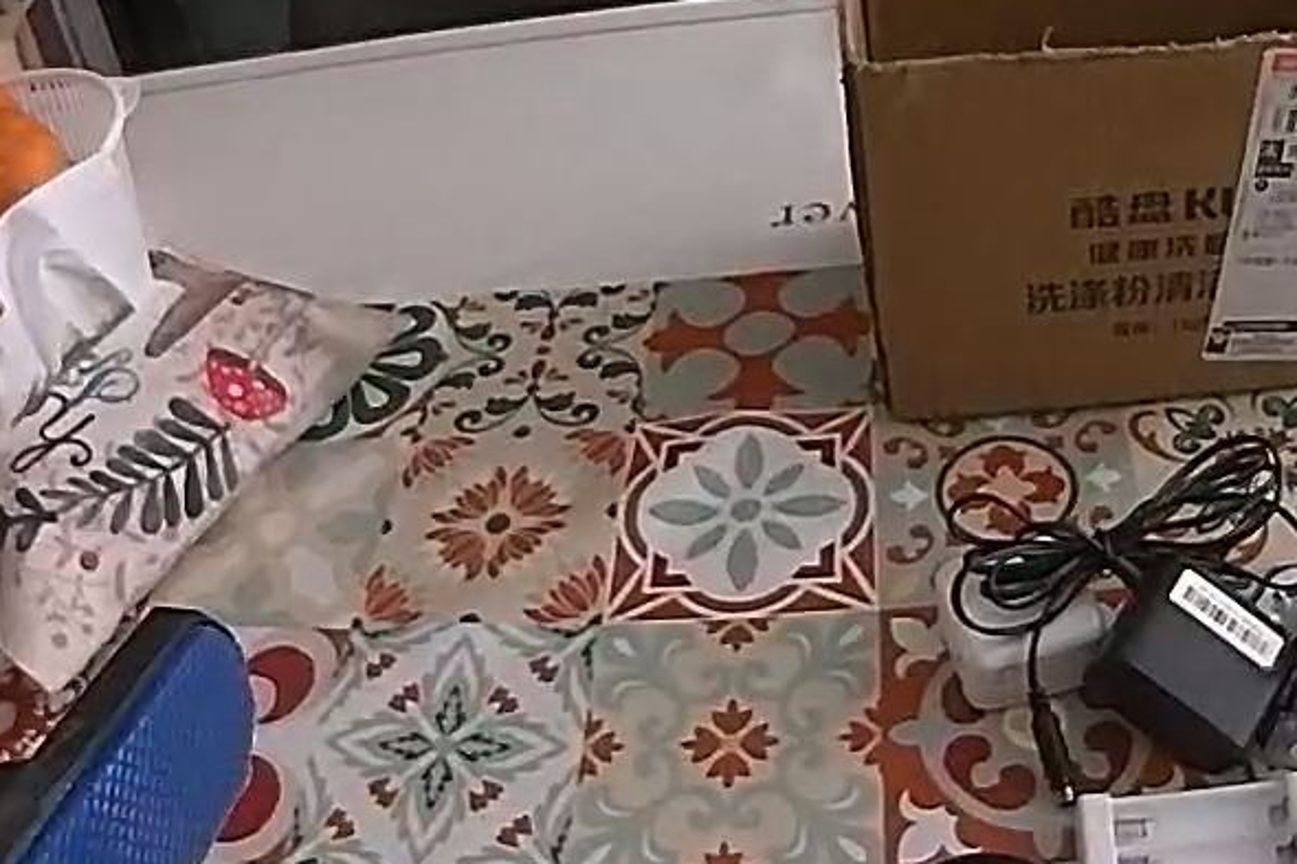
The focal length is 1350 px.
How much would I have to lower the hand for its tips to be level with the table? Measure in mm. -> 251mm
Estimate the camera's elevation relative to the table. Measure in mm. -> 353mm
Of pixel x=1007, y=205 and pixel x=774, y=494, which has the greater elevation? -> pixel x=1007, y=205
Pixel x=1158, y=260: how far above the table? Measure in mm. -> 78mm
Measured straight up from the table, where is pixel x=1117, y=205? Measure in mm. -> 102mm
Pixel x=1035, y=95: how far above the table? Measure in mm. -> 146mm
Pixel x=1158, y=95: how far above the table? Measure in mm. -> 143mm
